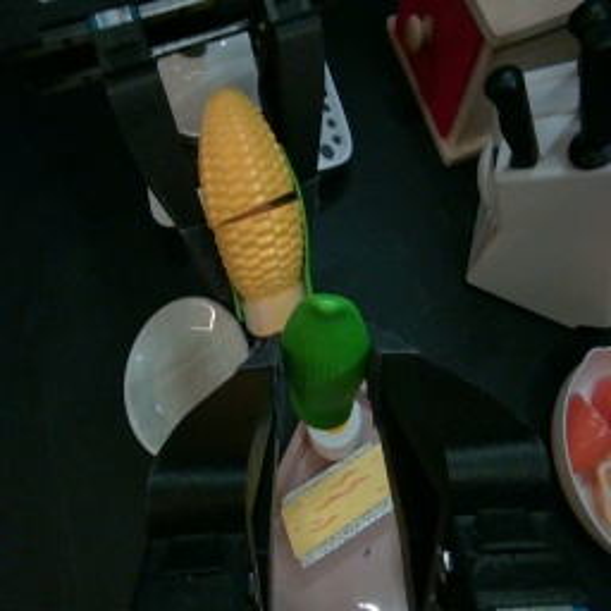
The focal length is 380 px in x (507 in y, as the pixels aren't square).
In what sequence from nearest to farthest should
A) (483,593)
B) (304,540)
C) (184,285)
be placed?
1. (483,593)
2. (304,540)
3. (184,285)

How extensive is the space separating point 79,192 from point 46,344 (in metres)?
0.120

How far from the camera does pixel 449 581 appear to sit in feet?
0.251

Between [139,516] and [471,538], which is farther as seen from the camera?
[139,516]

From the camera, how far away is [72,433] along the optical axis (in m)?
0.299

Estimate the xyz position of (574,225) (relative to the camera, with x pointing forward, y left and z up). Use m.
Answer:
(0.244, -0.177, 0.040)

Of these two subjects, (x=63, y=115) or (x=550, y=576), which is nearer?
(x=550, y=576)

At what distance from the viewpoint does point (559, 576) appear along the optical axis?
0.213 ft

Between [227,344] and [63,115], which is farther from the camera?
[63,115]

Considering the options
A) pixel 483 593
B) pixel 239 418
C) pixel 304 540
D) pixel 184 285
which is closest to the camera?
pixel 483 593

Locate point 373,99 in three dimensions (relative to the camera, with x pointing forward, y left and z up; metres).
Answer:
(0.399, -0.074, 0.167)

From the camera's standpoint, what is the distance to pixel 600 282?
270 mm

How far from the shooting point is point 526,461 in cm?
7.2

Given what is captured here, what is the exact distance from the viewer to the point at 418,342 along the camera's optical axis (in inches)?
12.51

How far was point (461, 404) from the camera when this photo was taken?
0.086 meters

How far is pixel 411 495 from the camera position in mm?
108

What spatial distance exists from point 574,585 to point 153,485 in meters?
0.077

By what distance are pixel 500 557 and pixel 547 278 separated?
0.890ft

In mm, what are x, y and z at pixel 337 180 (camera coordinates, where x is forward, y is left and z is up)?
(368, -33, 93)

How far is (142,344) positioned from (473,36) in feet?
1.050

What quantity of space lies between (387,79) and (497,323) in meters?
0.227

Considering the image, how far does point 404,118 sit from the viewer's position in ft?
1.282

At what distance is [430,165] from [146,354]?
296mm
